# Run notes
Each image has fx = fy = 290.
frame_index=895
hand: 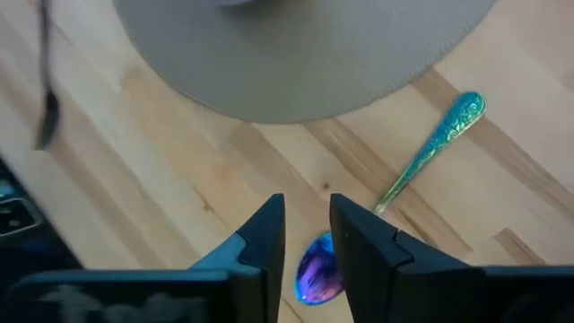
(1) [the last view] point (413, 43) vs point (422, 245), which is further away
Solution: point (413, 43)
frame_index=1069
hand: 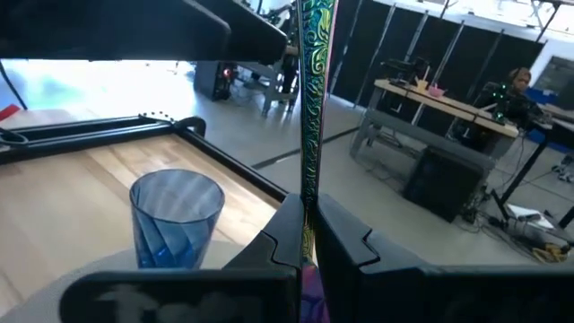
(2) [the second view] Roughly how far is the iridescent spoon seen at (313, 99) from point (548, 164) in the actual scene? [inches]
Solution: ~197.2 inches
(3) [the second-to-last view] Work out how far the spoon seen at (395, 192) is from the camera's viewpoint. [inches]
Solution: ~8.9 inches
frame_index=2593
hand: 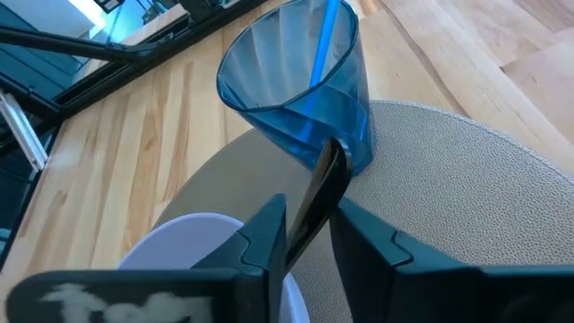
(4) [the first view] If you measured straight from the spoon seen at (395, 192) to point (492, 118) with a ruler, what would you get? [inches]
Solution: ~3.3 inches
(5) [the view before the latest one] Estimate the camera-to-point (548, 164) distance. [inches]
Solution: ~147.6 inches
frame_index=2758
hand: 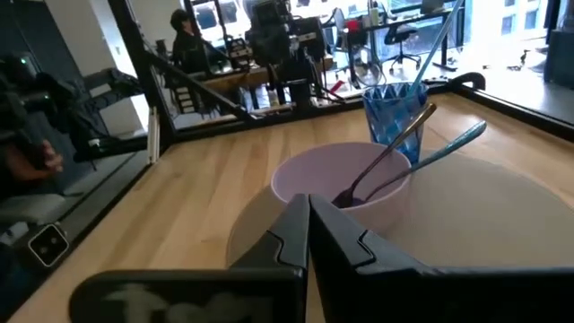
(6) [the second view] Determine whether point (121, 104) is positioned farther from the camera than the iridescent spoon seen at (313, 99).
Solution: yes
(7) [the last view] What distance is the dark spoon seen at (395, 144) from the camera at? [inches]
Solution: ~13.1 inches
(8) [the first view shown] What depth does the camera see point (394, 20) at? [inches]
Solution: ~8.4 inches
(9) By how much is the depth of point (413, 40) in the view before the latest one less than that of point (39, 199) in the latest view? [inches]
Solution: 19.6 inches
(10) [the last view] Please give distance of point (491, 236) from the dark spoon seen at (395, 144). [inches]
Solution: ~5.2 inches
